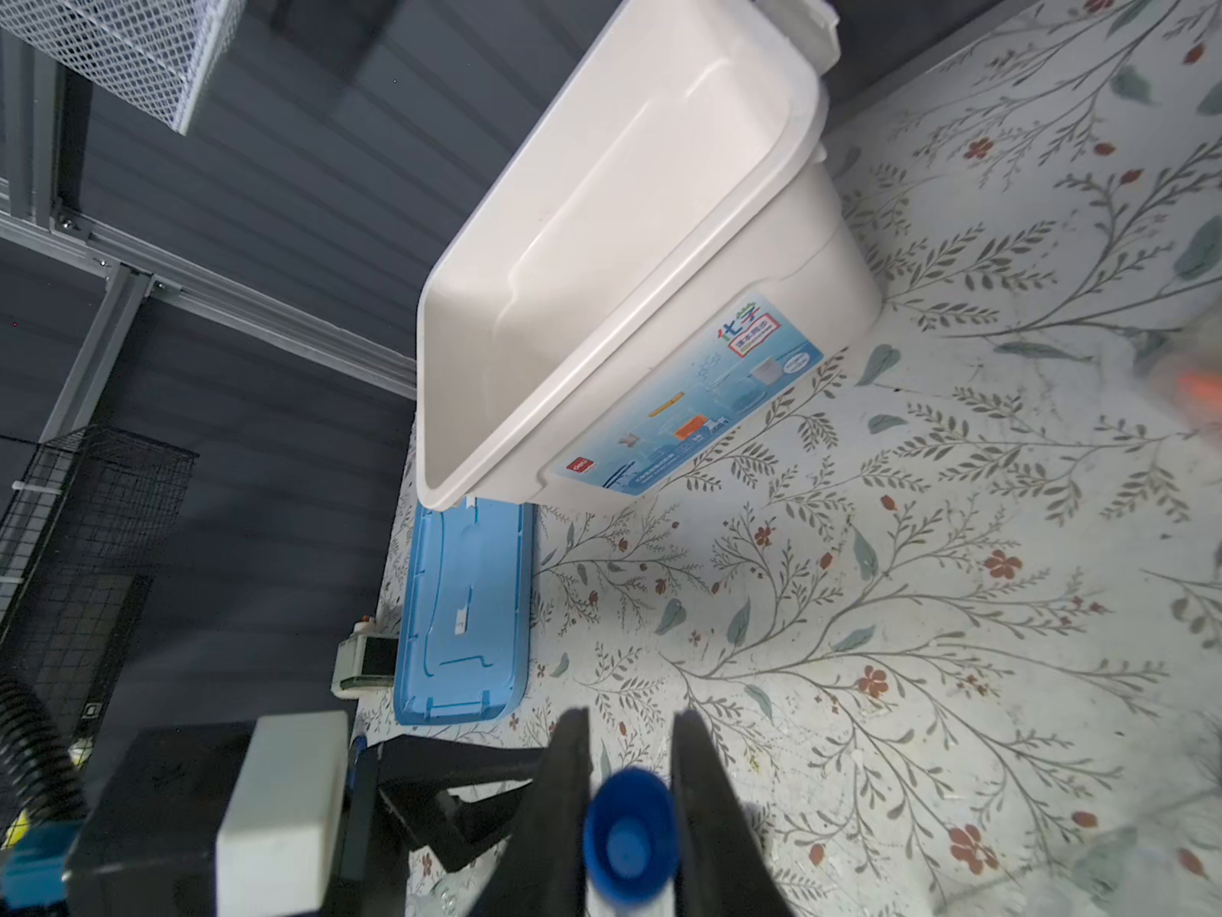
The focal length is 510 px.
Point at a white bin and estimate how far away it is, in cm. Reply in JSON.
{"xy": [648, 281], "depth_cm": 24.7}
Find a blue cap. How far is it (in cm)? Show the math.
Location: (632, 854)
Opposite edges: (583, 837), (677, 837)
Size in pixels = 677 - 583 = 94 px
Real size ~ 1.3 cm
Depth = focal length * real size / size in pixels = 510 * 1.3 / 94 = 7.1 cm
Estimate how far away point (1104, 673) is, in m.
0.23
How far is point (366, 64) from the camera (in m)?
0.44
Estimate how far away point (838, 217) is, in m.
0.27
